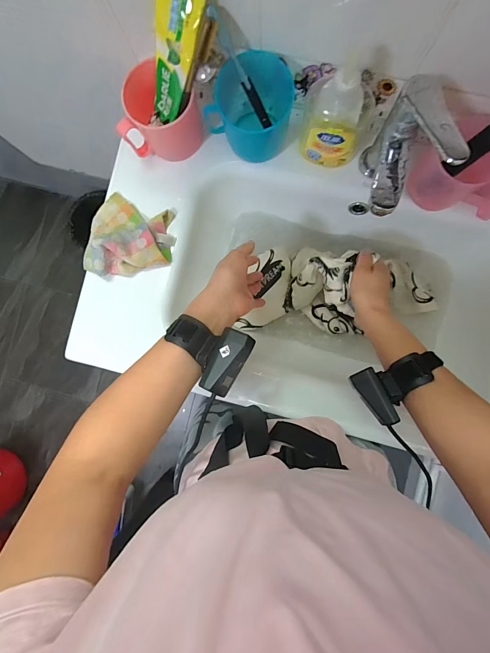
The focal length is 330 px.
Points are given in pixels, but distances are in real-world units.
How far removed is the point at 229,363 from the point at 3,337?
1.41m

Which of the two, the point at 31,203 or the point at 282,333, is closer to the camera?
the point at 282,333

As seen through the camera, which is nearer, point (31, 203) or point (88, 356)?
point (88, 356)

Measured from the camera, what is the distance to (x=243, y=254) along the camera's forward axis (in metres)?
0.41

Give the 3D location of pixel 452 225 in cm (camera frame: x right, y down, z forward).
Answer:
(33.2, -16.1, 52.9)

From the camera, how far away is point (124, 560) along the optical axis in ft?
0.66

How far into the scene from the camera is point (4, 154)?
1.34 m

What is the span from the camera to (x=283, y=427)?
44.2cm

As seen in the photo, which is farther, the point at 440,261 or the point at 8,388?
the point at 8,388

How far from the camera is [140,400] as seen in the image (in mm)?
309

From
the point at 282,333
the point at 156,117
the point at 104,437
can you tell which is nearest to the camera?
the point at 104,437

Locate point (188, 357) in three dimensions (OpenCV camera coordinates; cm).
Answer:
(-5.9, 3.2, 34.3)

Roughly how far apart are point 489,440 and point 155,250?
1.523 feet

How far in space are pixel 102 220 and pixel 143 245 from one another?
0.09 meters

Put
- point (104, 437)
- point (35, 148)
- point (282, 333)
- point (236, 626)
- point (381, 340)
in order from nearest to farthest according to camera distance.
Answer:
point (236, 626) → point (104, 437) → point (381, 340) → point (282, 333) → point (35, 148)

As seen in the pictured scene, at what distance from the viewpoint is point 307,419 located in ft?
1.49

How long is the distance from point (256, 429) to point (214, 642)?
0.843 feet

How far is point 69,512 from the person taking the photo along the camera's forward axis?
9.60 inches

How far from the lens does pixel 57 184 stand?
1339 mm

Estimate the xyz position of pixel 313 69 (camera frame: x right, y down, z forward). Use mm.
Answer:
(93, -347, 445)

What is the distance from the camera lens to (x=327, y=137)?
43.8cm

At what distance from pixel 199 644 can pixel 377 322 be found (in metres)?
0.35

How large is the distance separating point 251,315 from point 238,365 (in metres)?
0.23
